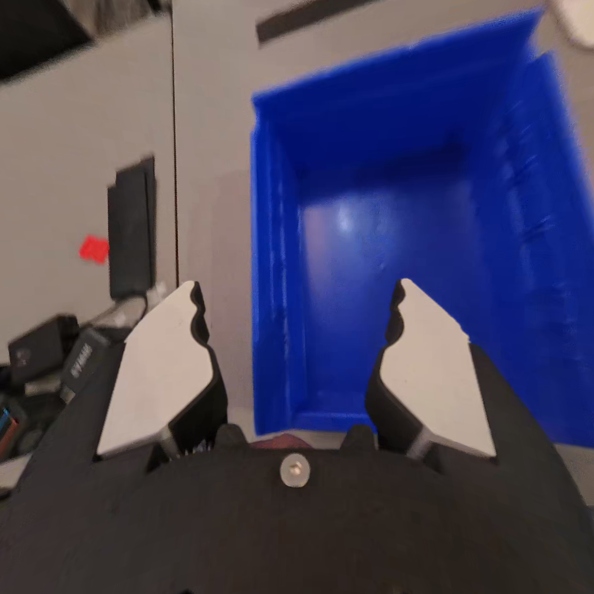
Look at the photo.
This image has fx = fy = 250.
What's the camera's distance to the surface at (112, 10)?
[A] 37 centimeters
[B] 75 centimeters
[C] 155 centimeters
[D] 18 centimeters
C

The surface at (511, 84) — depth?
[A] 19 centimeters
[B] 35 centimeters
A

Please estimate how far the surface at (184, 97) lies from the surface at (511, 84).
[A] 23 centimeters
[B] 41 centimeters
B

how far away is the surface at (444, 186) from the surface at (315, 399)
[A] 6 centimeters
[B] 54 centimeters
[C] 26 centimeters
[D] 13 centimeters
C

From the camera, how far is the surface at (473, 517)?
[A] 4 centimeters
[B] 18 centimeters
[C] 2 centimeters
[D] 9 centimeters
A

From the camera's point of view, which is nearer: the surface at (184, 97) or the surface at (507, 262)?
[A] the surface at (507, 262)
[B] the surface at (184, 97)
A

